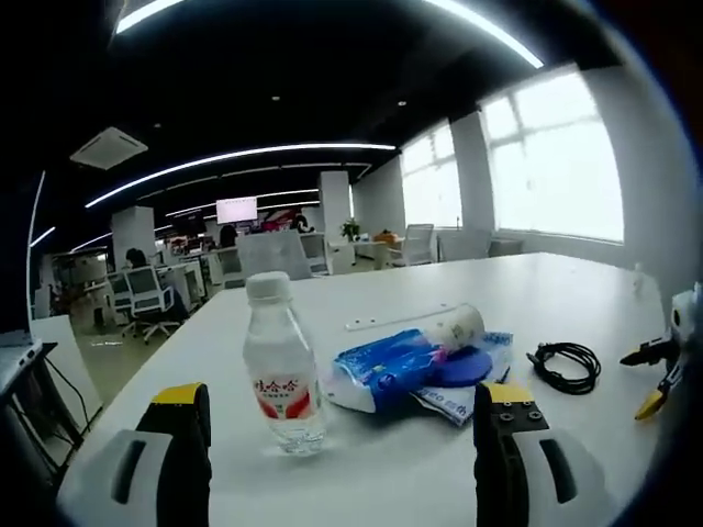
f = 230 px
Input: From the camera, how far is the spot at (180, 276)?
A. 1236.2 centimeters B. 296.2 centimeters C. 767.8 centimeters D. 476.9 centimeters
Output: B.
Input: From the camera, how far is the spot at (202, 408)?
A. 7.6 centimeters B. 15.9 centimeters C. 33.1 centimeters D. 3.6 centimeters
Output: A.
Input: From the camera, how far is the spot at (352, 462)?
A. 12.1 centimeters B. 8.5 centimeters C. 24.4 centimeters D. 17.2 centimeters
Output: D.
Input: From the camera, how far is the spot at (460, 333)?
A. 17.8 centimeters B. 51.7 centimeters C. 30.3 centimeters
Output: C.
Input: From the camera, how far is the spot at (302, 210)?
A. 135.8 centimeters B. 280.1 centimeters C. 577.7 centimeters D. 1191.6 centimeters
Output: C.
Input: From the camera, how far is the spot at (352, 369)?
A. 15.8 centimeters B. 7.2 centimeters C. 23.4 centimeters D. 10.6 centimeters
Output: C.
